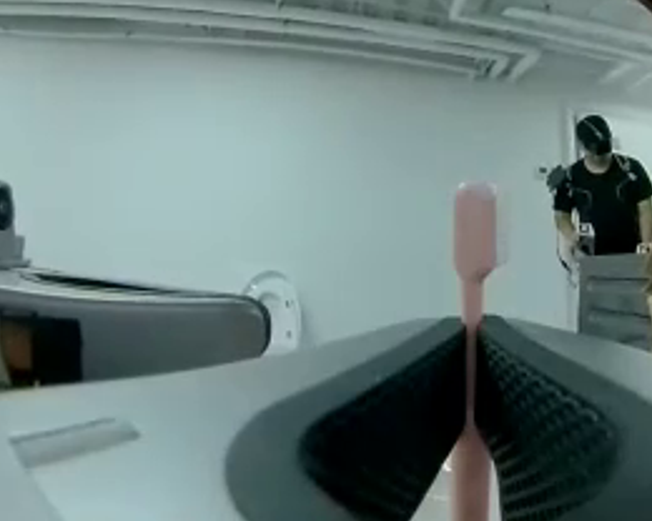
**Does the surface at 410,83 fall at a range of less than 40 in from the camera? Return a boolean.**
False

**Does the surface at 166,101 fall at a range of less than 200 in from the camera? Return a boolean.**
True

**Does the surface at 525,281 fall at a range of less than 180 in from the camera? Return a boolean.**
True

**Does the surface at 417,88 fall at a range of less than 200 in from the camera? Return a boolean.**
True

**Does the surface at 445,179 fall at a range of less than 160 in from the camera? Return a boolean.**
True

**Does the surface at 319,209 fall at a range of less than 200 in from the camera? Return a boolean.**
True

